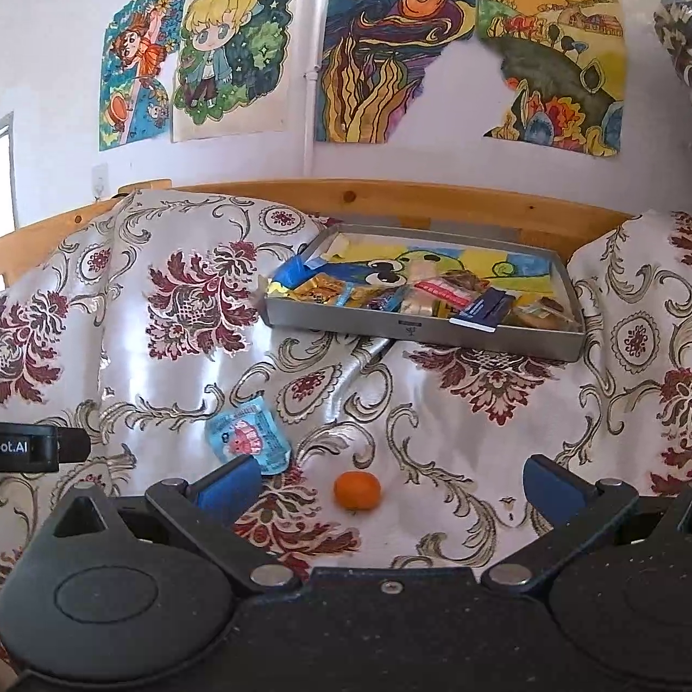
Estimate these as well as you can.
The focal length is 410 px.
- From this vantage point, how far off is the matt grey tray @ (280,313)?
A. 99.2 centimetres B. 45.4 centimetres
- B
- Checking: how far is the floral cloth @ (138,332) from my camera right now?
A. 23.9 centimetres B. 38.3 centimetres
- B
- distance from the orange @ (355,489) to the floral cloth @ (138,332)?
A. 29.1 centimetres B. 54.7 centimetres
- A
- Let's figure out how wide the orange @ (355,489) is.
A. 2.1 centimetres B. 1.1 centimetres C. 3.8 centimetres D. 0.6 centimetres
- C
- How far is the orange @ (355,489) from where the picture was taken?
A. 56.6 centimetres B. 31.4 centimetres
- B
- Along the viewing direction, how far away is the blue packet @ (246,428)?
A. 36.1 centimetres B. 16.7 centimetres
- A
